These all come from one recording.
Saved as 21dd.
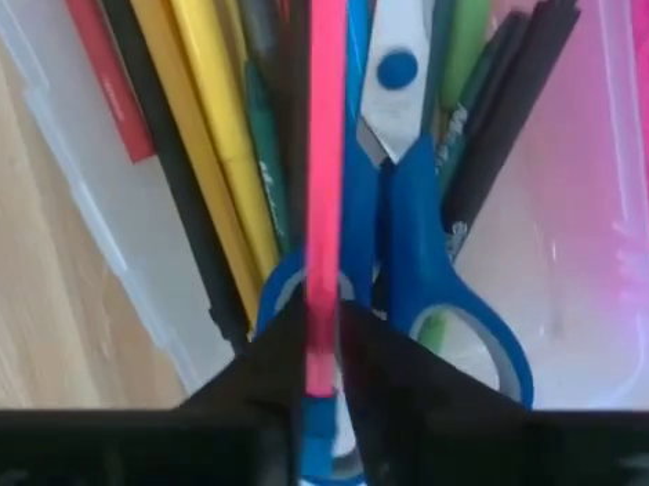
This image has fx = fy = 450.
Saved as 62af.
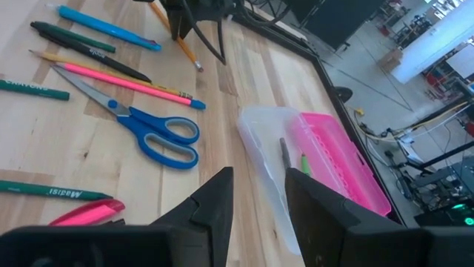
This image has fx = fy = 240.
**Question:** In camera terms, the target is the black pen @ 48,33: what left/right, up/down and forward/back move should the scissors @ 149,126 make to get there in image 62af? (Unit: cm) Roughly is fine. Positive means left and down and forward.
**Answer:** [12, -11, 0]

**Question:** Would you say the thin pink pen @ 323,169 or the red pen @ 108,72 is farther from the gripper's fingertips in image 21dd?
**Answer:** red pen

